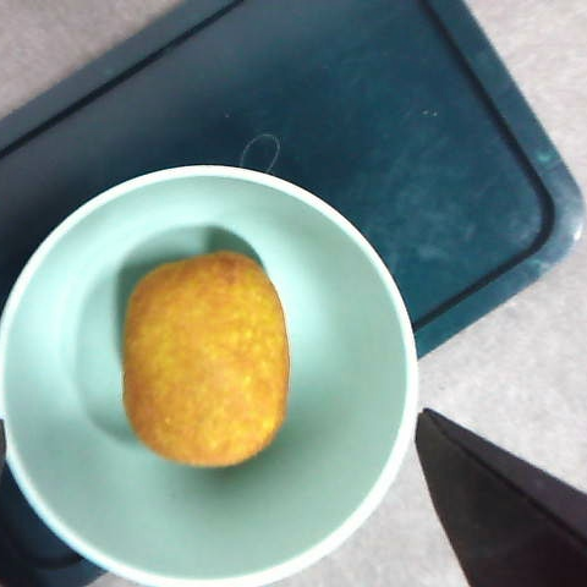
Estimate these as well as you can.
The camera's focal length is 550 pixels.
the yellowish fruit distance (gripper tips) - 5 centimeters
